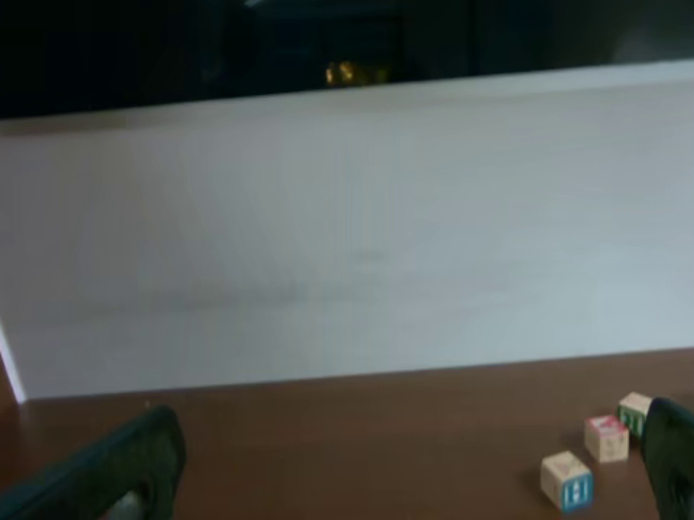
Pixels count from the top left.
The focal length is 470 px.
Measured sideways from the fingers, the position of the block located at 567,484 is 0.127 m to the right.
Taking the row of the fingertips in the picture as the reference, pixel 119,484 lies below it.
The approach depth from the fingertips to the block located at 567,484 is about 0.197 m.
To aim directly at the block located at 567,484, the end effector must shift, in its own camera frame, down.
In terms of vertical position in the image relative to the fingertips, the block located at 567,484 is further down.
